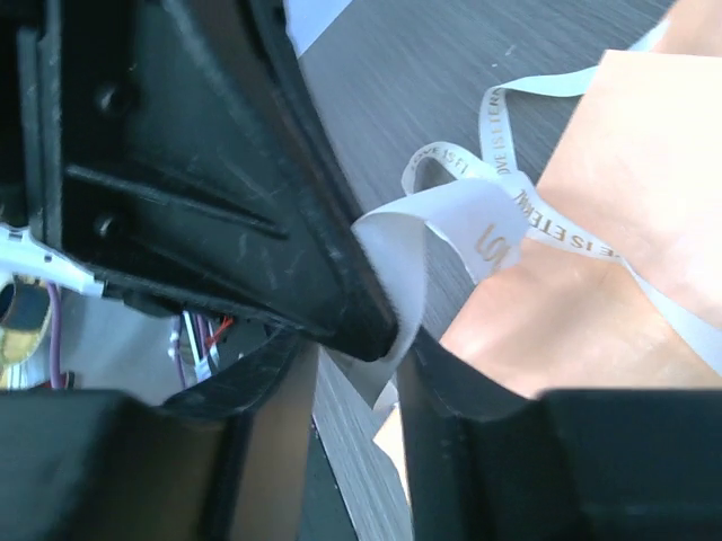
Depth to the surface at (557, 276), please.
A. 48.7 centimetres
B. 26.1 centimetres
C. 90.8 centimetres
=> B.
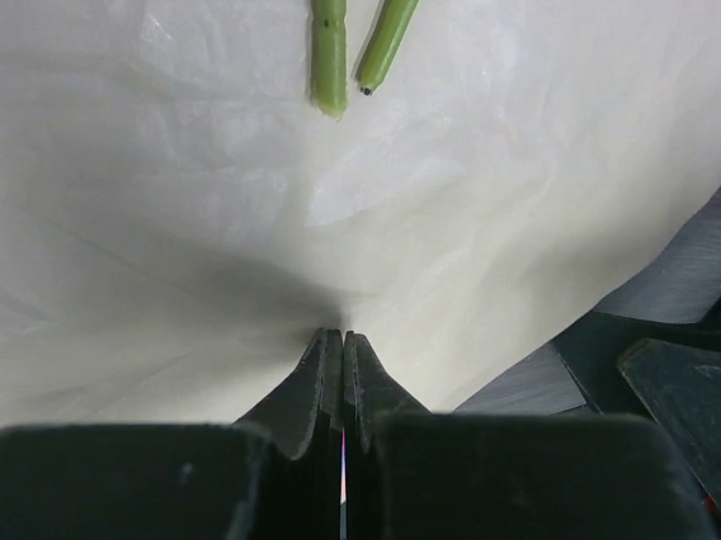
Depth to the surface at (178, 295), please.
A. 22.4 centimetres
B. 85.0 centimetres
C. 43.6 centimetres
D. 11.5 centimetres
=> D.
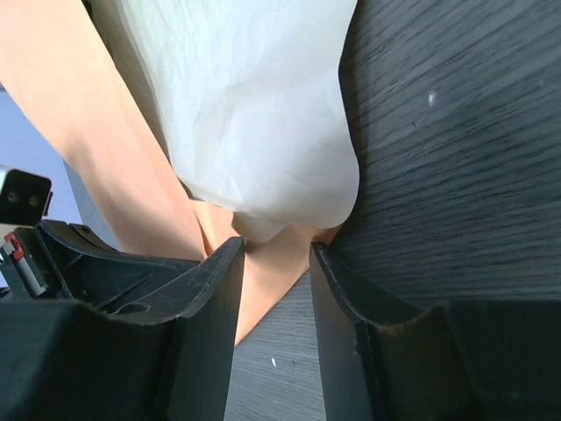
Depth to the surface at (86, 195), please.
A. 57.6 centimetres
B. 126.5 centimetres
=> A.
